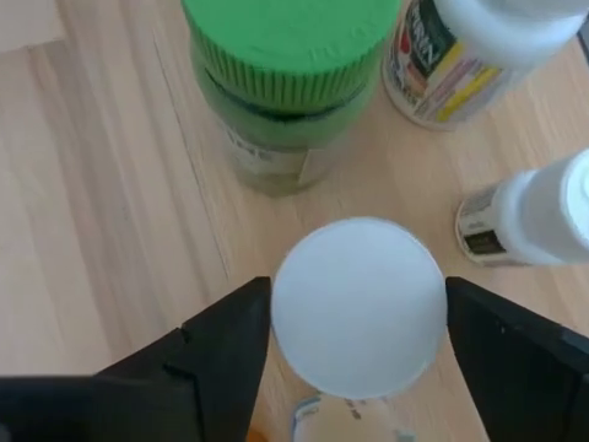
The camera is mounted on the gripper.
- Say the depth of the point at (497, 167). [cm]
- 17.3 cm
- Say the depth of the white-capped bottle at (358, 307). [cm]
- 9.9 cm
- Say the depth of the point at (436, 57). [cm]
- 13.0 cm
